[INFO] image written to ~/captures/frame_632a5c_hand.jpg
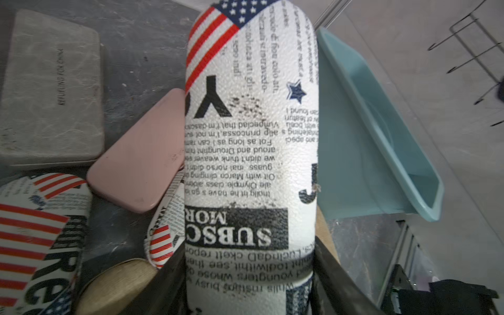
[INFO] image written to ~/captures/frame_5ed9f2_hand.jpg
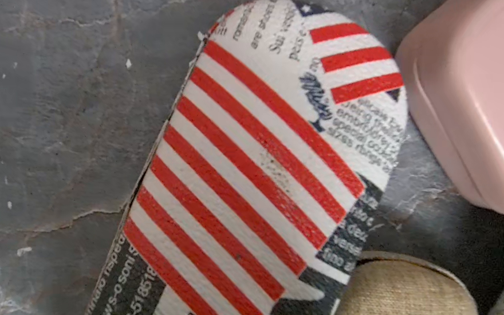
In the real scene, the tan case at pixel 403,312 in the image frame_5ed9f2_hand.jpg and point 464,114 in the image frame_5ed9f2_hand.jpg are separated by 2 inches, point to point.
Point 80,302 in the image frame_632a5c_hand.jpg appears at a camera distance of 5 inches.
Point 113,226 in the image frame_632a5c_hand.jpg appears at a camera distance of 7 inches.
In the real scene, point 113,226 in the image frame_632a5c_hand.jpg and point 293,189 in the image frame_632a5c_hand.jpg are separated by 8 inches, point to point.
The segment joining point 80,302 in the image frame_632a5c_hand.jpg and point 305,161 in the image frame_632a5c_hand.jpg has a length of 7 inches.
